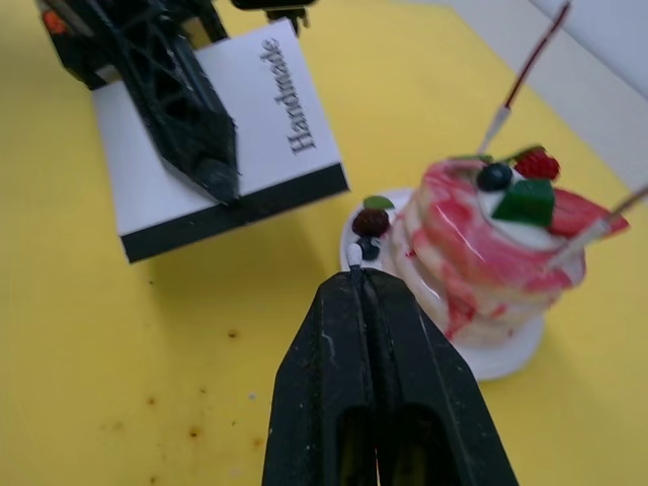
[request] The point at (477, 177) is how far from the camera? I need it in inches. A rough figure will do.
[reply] approximately 7 in
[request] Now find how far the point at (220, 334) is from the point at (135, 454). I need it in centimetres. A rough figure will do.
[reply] approximately 5 cm
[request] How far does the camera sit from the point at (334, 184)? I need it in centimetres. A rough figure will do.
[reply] approximately 14 cm
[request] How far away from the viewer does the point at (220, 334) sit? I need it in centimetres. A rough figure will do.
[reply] approximately 18 cm
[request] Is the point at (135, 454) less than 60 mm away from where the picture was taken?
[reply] no
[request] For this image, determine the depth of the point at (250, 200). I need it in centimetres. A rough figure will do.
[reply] approximately 14 cm
